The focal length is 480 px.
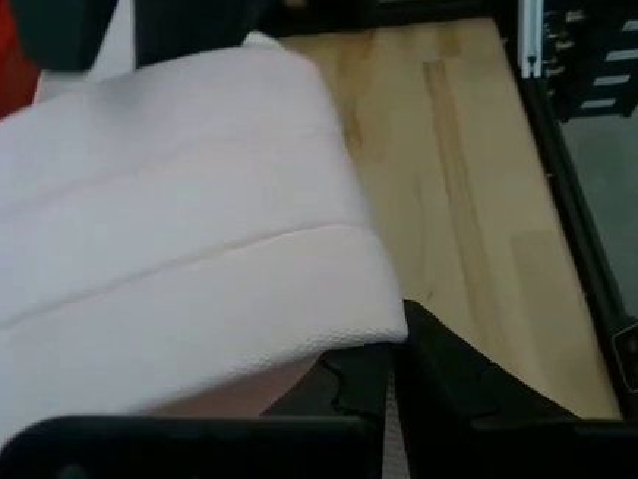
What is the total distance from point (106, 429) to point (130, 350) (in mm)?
50

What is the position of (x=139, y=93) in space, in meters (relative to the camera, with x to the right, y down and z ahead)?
(-0.038, -0.031, 0.102)

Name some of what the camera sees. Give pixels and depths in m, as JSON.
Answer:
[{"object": "wide strap", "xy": [166, 252], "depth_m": 0.088}]

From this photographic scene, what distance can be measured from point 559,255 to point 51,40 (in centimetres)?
39.5

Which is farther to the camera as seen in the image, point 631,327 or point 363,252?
point 631,327

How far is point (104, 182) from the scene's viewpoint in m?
0.10

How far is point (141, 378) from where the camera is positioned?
0.262ft

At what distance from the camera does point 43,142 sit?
0.10m

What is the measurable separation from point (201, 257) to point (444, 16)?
21.67 inches

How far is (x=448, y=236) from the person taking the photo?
413 mm

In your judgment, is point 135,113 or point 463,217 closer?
point 135,113

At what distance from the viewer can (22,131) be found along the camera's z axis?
0.342 feet

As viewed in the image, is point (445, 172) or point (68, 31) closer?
point (68, 31)

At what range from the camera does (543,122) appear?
1.487 feet

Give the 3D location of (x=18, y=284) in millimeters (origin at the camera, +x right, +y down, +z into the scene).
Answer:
(-56, 9, 91)

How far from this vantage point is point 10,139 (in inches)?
4.12

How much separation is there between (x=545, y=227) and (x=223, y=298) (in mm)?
385

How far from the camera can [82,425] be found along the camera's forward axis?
1.38 inches
